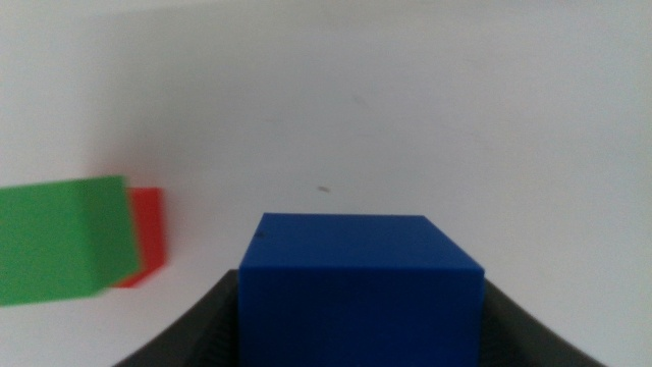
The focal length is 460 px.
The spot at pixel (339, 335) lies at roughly 10 cm from the camera.
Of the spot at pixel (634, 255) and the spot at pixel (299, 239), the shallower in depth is the spot at pixel (299, 239).
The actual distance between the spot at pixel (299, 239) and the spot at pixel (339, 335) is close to 3 cm.
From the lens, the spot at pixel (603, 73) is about 29 cm away.
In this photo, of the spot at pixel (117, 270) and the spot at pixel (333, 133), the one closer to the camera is the spot at pixel (117, 270).
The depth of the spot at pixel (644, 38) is 28 cm.
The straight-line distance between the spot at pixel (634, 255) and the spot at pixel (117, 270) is 30 cm.
